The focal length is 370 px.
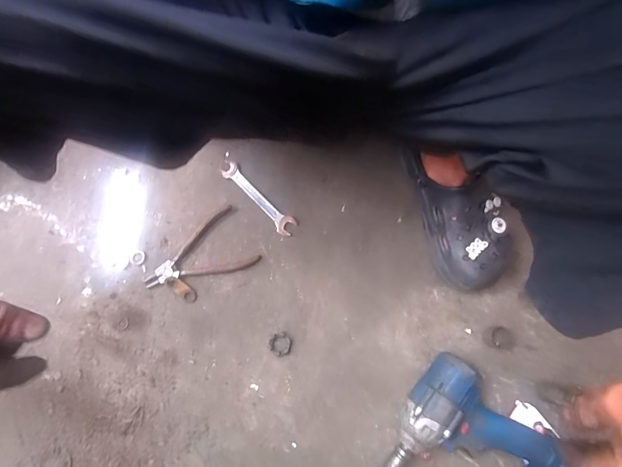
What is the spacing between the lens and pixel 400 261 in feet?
1.735

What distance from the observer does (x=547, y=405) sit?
0.484 meters

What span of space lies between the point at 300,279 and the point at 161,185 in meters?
0.251

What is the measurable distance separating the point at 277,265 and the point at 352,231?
0.119 m

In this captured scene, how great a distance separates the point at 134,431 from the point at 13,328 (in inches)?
11.93

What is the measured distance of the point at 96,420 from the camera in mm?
467

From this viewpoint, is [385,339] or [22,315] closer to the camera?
[22,315]

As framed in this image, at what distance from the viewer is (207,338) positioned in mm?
502

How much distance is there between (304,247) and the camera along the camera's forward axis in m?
0.533

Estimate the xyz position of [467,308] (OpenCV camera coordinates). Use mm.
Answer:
(212, 104, 513)

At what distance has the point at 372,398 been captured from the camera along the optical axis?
0.486 m

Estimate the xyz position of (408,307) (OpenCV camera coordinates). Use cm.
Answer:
(13.4, 10.2, 51.5)

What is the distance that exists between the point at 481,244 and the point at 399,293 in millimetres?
124

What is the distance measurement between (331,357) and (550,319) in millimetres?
286

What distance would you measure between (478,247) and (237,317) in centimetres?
32.8

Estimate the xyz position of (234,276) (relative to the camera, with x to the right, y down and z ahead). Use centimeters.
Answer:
(-10.7, 6.2, 52.2)

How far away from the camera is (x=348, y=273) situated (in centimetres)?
52.8

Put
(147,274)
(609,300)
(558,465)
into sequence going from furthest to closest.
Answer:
(147,274) > (558,465) > (609,300)

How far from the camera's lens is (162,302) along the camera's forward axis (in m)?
0.509

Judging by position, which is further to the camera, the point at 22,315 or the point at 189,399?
the point at 189,399

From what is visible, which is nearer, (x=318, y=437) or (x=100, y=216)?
(x=318, y=437)

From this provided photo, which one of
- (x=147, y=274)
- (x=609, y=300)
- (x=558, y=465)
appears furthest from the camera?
(x=147, y=274)

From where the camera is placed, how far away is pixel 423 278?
523 millimetres
